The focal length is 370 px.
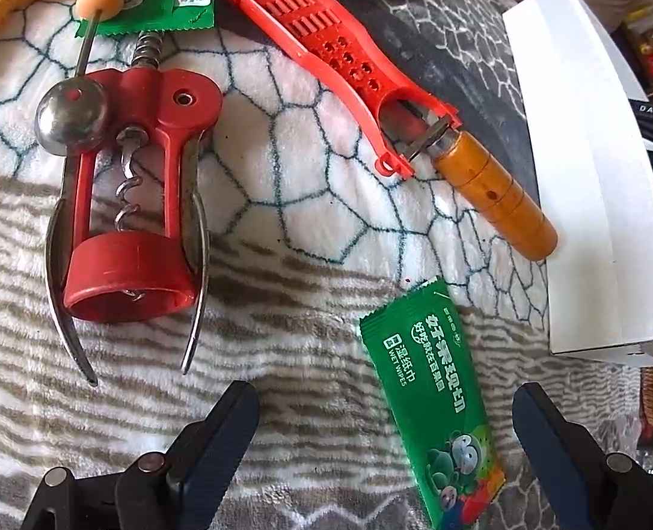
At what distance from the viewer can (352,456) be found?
130 millimetres

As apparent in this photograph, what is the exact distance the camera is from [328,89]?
16.4 centimetres

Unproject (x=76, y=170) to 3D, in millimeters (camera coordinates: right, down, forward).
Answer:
(-78, -30, 93)

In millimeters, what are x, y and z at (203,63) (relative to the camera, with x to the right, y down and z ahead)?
(-54, -83, 133)

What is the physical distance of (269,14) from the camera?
14.9cm

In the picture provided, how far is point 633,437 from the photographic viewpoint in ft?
1.081

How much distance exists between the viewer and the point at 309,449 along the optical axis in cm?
12.2

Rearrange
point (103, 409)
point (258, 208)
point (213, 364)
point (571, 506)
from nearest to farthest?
point (571, 506) → point (103, 409) → point (213, 364) → point (258, 208)

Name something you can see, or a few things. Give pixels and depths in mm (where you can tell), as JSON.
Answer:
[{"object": "white box", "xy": [592, 170], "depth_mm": 218}, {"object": "red corkscrew", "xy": [129, 201]}, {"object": "red peeler", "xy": [328, 32], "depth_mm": 161}, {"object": "wooden handle", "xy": [490, 201], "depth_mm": 187}]

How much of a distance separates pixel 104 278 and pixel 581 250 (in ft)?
0.891

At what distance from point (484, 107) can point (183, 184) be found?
232mm

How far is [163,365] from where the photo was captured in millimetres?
105

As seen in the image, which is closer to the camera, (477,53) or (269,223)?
(269,223)

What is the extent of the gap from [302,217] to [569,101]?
26.7 centimetres

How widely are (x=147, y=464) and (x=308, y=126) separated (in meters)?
0.138

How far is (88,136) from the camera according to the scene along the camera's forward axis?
0.090 metres

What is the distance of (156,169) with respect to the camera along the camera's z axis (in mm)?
116

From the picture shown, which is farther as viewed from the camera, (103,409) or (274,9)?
(274,9)
